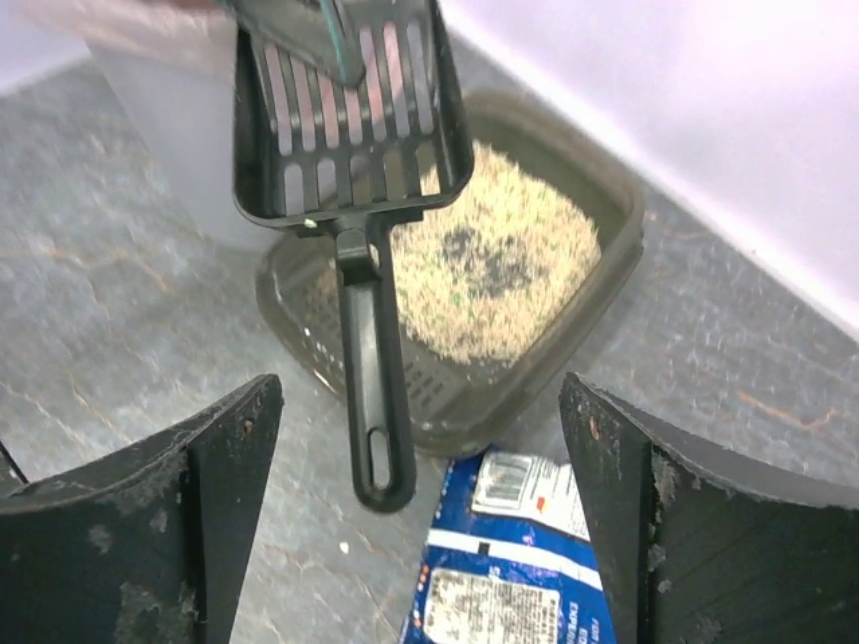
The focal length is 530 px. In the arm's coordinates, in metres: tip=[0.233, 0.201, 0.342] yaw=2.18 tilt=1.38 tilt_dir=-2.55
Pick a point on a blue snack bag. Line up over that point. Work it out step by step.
Blue snack bag: at (508, 576)
Spot straight below the gripper: (406, 429)
Gap right in the image ≈ 0.093 m
Gap up in the image ≈ -0.037 m
Image right, in the arm's axes = (cos(yaw), sin(yaw)) = (cos(2.18), sin(2.18)) = (-0.572, 0.820)
Image up, in the arm's axes = (-sin(yaw), cos(yaw)) = (-0.820, -0.572)
Move = gap right × image right + gap up × image up = 0.093 × (-0.572, 0.820) + (-0.037) × (-0.820, -0.572) = (-0.023, 0.097) m
Target = tip + move = (0.233, 0.201) + (-0.023, 0.097) = (0.210, 0.298) m
Distance to move = √((-0.023)² + 0.097²) = 0.100 m
Already lined up (within 0.02 m)? 0.100 ≥ 0.02, so no
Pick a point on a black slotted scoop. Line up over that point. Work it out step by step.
Black slotted scoop: at (326, 154)
Spot straight below the gripper: (406, 429)
Gap right in the image ≈ -0.039 m
Gap up in the image ≈ 0.132 m
Image right, in the arm's axes = (cos(yaw), sin(yaw)) = (cos(2.18), sin(2.18)) = (-0.572, 0.820)
Image up, in the arm's axes = (-sin(yaw), cos(yaw)) = (-0.820, -0.572)
Move = gap right × image right + gap up × image up = -0.039 × (-0.572, 0.820) + 0.132 × (-0.820, -0.572) = (-0.086, -0.107) m
Target = tip + move = (0.233, 0.201) + (-0.086, -0.107) = (0.147, 0.094) m
Distance to move = √((-0.086)² + (-0.107)²) = 0.137 m
Already lined up (within 0.02 m)? 0.137 ≥ 0.02, so no
